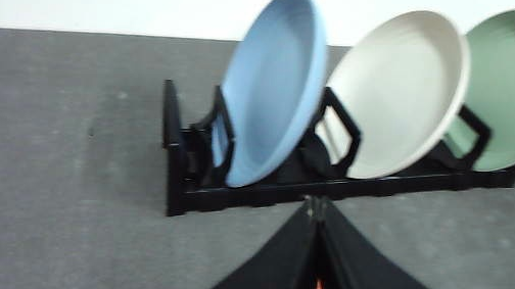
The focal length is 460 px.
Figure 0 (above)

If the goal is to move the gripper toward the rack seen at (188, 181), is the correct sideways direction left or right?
left
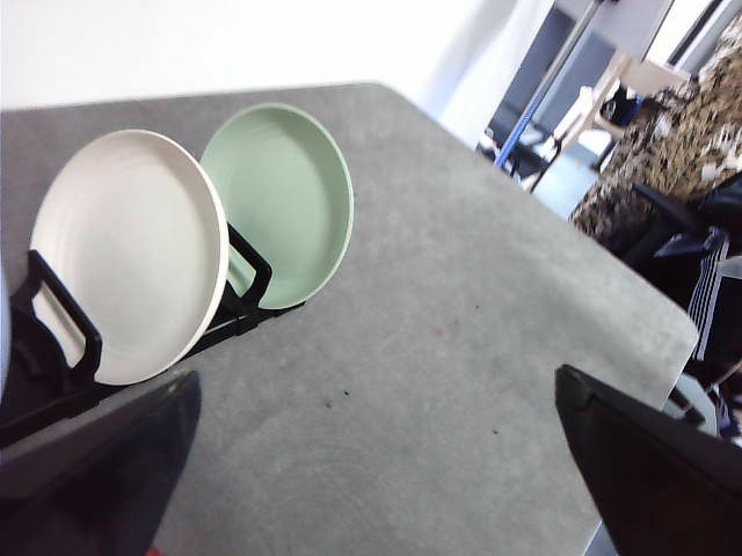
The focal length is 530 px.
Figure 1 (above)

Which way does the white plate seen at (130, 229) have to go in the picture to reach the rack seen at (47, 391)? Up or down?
down
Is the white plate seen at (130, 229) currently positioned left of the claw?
yes
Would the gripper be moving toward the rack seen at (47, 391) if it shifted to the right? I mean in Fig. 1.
no
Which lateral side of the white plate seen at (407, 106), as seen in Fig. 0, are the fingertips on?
left
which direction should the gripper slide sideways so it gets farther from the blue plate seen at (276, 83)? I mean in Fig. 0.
right
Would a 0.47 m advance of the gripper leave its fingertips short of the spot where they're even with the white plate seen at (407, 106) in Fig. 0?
no
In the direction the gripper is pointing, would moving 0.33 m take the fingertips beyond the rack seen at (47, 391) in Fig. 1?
yes
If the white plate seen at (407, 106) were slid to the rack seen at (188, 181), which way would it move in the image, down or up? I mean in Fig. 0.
down
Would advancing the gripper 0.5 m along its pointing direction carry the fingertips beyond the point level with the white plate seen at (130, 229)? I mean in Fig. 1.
yes
